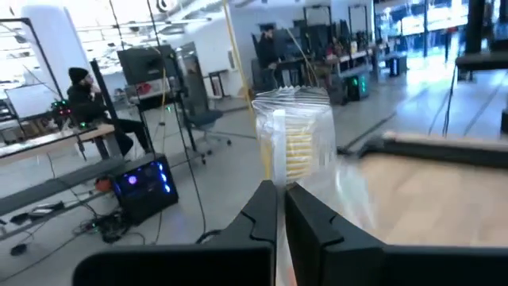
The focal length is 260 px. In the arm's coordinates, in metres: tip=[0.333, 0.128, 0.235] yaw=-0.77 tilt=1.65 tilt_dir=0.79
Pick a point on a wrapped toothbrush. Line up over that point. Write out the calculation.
Wrapped toothbrush: at (295, 143)
Where the gripper would land: (279, 190)
Offset right in the picture ≈ 0.008 m
Offset up in the picture ≈ -0.006 m (as if seen from straight overhead; perspective puts the point's pixel above the landing spot)
Picture right, in the arm's axes = (cos(yaw), sin(yaw)) = (cos(-0.77), sin(-0.77)) = (0.718, -0.696)
Picture up, in the arm's axes = (-sin(yaw), cos(yaw)) = (0.696, 0.718)
Move = offset right × picture right + offset up × picture up = 0.008 × (0.718, -0.696) + (-0.006) × (0.696, 0.718) = (0.002, -0.010) m
Target = tip + move = (0.333, 0.128) + (0.002, -0.010) = (0.335, 0.118) m
Distance to move = √(0.002² + (-0.010)²) = 0.010 m
Lined up already (within 0.02 m)? 0.010 < 0.02, so yes
